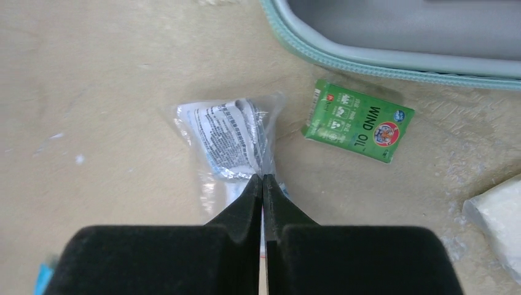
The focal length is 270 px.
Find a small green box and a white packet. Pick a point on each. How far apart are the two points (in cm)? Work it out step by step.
Small green box: pixel (357, 122), depth ≈ 15.3 cm
White packet: pixel (227, 128), depth ≈ 15.3 cm
Difference in the image plane ≈ 7.5 cm
Depth difference = 15.3 − 15.3 = 0.0 cm
Total distance = √(difference in the image plane² + depth difference²) = √(7.5² + 0.0²) = 7.5 cm
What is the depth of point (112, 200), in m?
0.201
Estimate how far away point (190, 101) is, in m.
0.174
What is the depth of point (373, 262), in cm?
3.2
